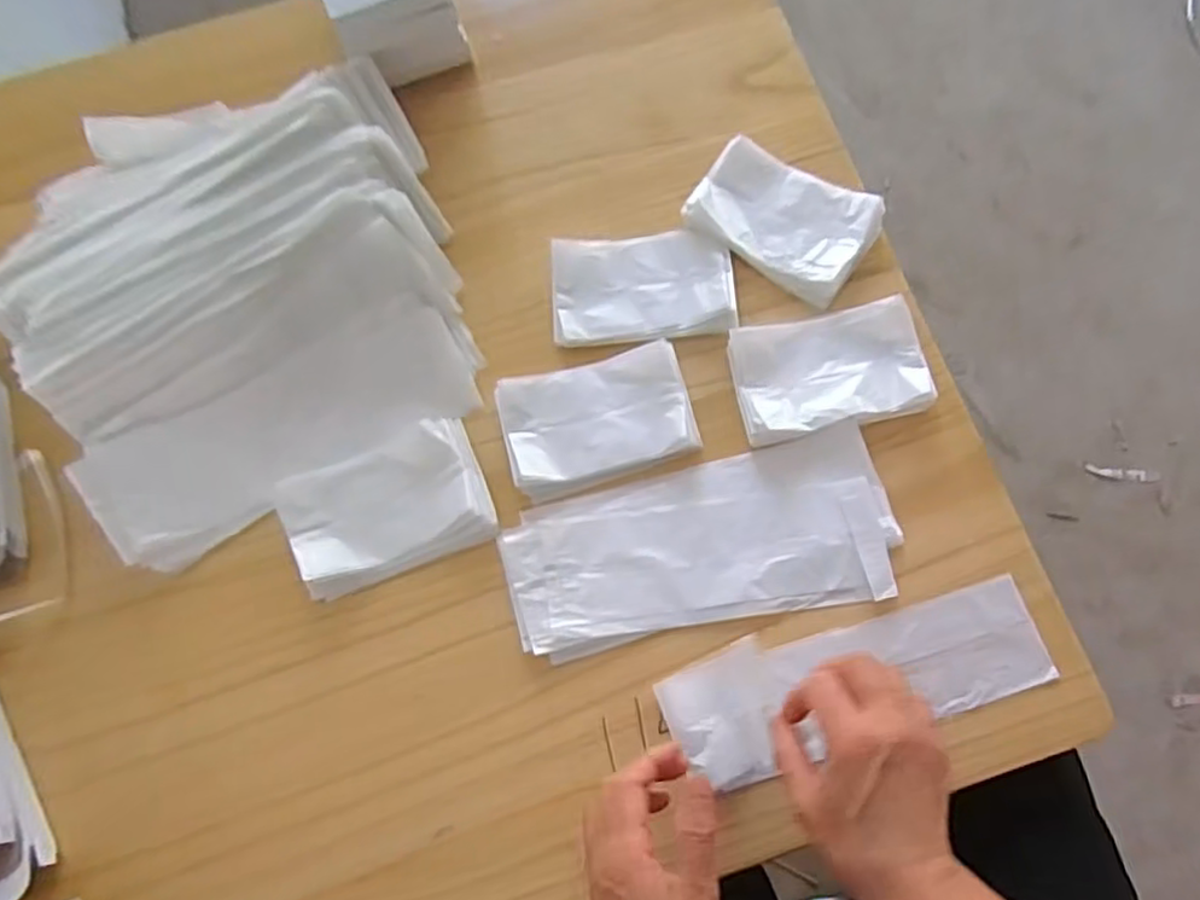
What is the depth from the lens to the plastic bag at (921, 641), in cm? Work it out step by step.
Opposite edges: (672, 739), (1030, 618)
Physical span across the line of sight ~ 24.0 cm
Apparent span = sqrt((1030 - 672)**2 + (739 - 618)**2) = 378 px
Focal length ~ 790 px
Depth = focal length * physical span / apparent span = 790 * 24.0 / 378 = 50.2 cm
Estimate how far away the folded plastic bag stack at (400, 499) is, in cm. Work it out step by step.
Opposite edges: (289, 547), (483, 473)
Physical span across the line of sight ~ 14.2 cm
Apparent span = sqrt((483 - 289)**2 + (547 - 473)**2) = 208 px
Depth = focal length * physical span / apparent span = 790 * 14.2 / 208 = 53.9 cm
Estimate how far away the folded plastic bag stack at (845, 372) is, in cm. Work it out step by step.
Opposite edges: (736, 390), (922, 349)
Physical span across the line of sight ~ 13.5 cm
Apparent span = sqrt((922 - 736)**2 + (390 - 349)**2) = 190 px
Depth = focal length * physical span / apparent span = 790 * 13.5 / 190 = 56.1 cm
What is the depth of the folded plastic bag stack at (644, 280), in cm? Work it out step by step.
Opposite edges: (552, 298), (735, 282)
Physical span across the line of sight ~ 13.5 cm
Apparent span = sqrt((735 - 552)**2 + (298 - 282)**2) = 184 px
Depth = focal length * physical span / apparent span = 790 * 13.5 / 184 = 58.0 cm
